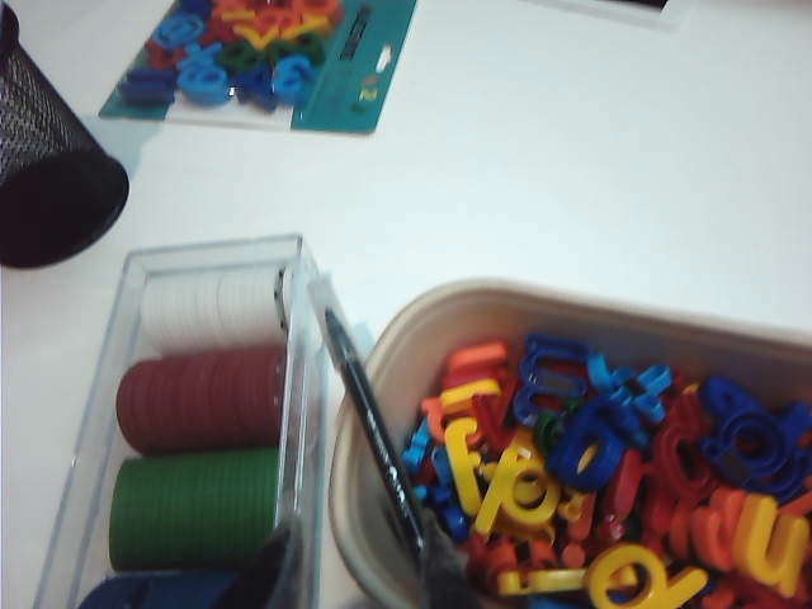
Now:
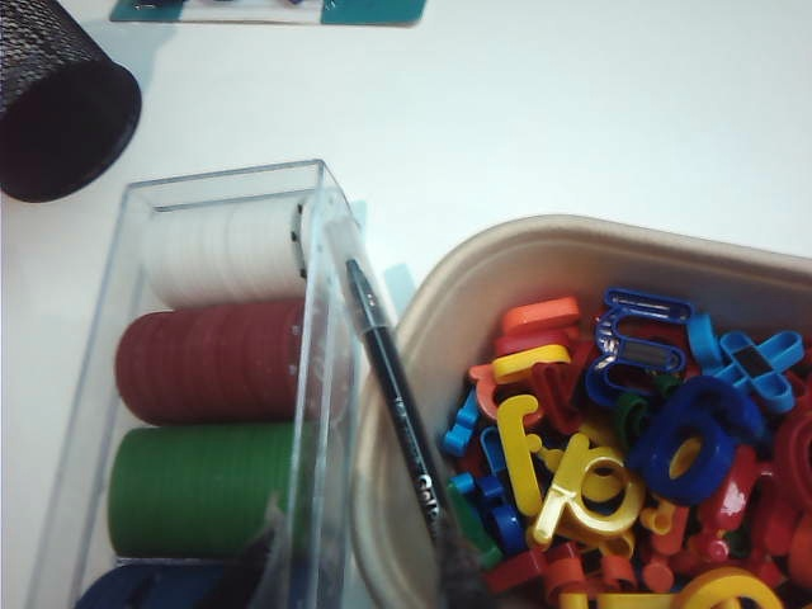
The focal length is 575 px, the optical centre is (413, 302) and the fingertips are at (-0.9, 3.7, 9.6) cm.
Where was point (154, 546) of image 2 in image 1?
[150, 557]
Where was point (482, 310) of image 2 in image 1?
[431, 353]
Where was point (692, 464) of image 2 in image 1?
[592, 461]
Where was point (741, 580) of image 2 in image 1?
[635, 550]
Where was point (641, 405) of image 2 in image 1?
[554, 422]
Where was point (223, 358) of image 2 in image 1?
[215, 394]
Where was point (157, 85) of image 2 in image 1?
[143, 173]
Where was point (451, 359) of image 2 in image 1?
[406, 394]
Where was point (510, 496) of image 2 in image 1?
[456, 501]
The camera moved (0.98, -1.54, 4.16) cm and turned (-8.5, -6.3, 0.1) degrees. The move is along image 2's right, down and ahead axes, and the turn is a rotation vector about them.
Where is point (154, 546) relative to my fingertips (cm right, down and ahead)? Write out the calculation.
In image 1: (150, 557)
Lens distortion: small
With the camera's turn undone = (150, 557) rotated by (8.5, 6.3, -0.1) degrees = (234, 453)
Shift in y = 453 - 546 = -93 px
Pixels from centre = 453 - 302 = 151 px
Depth = (focal length * move down - pixels from centre * move ahead) / shift = (575 * (-1.54) - 151 * 4.16) / (-93) = (-885.5 - 628.16) / (-93) = -1513.66 / (-93) = 16.3 cm
Right of the camera = (x - centre x) * depth / focal length = (154 - 413) * 16.3 / 575 = -7.3 cm
Down from the camera = (y - centre y) * depth / focal length = (546 - 302) * 16.3 / 575 = 6.9 cm
Offset = (right, down, depth) - fingertips = (-7.3, 6.9, 16.3) - (-0.9, 3.7, 9.6) = (-6.4, 3.2, 6.7) cm
Would closing now pinch that exact spot? no
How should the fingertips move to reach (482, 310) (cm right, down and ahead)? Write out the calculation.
In image 1: (431, 353)
Lens distortion: small
With the camera's turn undone = (431, 353) rotated by (8.5, 6.3, -0.1) degrees = (495, 267)
Shift in y = 267 - 310 = -43 px
Pixels from centre = 267 - 302 = -35 px
Depth = (focal length * move down - pixels from centre * move ahead) / shift = (575 * (-1.54) - (-35) * 4.16) / (-43) = (-885.5 - (-145.6)) / (-43) = -739.9 / (-43) = 17.2 cm
Right of the camera = (x - centre x) * depth / focal length = (482 - 413) * 17.2 / 575 = 2.1 cm
Down from the camera = (y - centre y) * depth / focal length = (310 - 302) * 17.2 / 575 = 0.2 cm
Offset = (right, down, depth) - fingertips = (2.1, 0.2, 17.2) - (-0.9, 3.7, 9.6) = (3.0, -3.5, 7.6) cm
Would closing now pinch that exact spot? no
